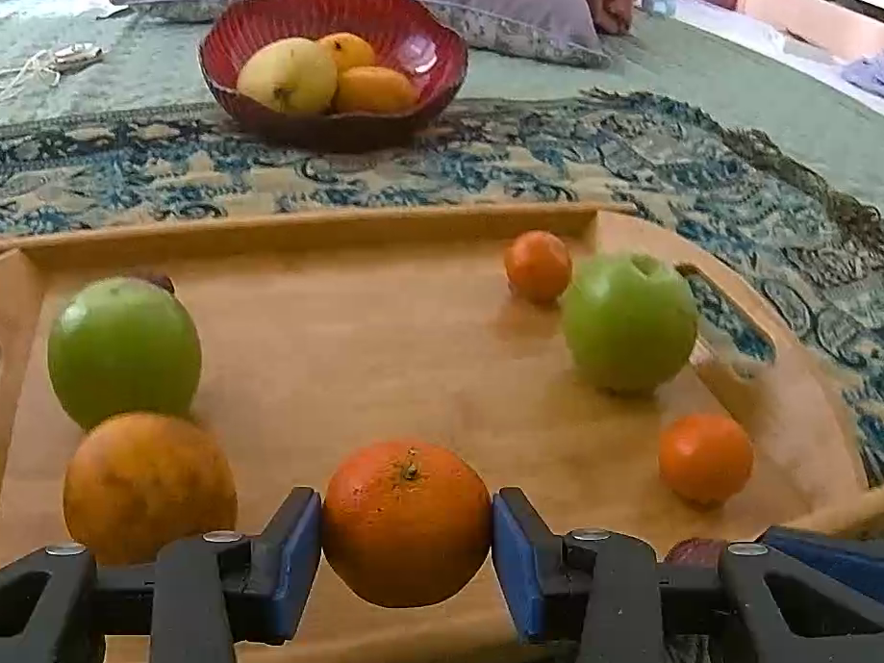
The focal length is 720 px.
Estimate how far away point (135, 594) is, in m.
0.090
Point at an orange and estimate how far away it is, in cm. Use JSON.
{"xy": [407, 522], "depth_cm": 14.1}
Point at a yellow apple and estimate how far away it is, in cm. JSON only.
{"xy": [289, 74], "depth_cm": 49.4}
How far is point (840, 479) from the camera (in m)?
0.241
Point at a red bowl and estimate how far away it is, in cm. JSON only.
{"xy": [405, 21], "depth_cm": 60.1}
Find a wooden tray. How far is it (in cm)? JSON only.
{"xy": [318, 319], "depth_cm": 32.4}
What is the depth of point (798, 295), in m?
0.389
